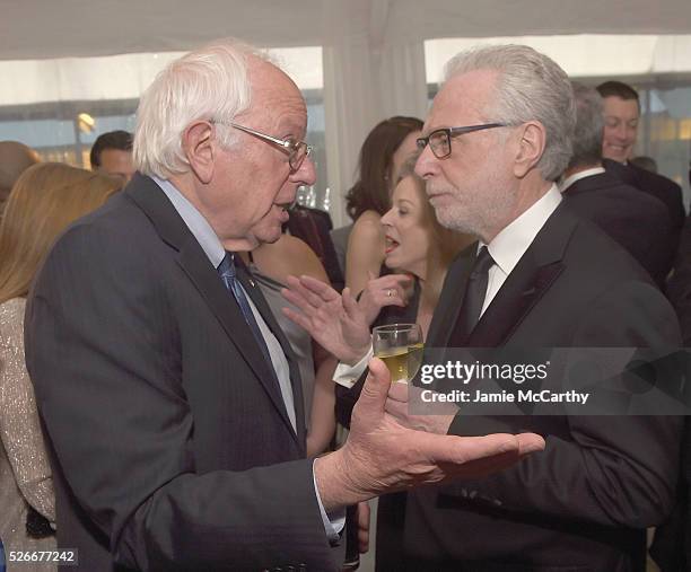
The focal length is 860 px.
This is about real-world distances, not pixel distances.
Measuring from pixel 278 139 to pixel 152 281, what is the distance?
1.35 feet

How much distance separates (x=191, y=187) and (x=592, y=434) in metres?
0.85

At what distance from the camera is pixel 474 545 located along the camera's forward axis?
170cm

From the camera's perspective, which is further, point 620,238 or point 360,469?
point 620,238

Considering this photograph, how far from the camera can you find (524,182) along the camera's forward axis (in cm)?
186

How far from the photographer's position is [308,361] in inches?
105

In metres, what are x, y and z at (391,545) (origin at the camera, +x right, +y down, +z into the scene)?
(0.11, 0.62, 2.05)

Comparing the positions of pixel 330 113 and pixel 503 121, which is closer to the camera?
pixel 503 121

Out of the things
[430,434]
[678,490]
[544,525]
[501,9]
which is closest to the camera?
[430,434]

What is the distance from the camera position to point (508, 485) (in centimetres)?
158

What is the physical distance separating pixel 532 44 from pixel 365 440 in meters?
5.70

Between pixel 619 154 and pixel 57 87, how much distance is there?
4.12 meters

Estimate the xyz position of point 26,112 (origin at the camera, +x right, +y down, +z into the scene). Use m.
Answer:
(-2.36, -1.29, 6.34)

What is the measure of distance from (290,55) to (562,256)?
497cm

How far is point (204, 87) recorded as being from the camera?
59.7 inches

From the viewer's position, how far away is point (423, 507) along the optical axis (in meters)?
1.79

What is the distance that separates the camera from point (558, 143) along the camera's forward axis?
1.88 meters

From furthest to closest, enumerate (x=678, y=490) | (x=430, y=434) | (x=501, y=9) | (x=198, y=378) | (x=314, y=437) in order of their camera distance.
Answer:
1. (x=501, y=9)
2. (x=314, y=437)
3. (x=678, y=490)
4. (x=198, y=378)
5. (x=430, y=434)

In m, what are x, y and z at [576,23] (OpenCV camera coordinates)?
(1.68, -1.92, 6.25)

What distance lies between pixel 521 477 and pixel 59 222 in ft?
4.40

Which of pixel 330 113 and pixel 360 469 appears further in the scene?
pixel 330 113

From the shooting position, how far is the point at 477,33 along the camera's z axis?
6.18 meters

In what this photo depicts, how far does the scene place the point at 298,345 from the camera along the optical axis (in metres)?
2.60
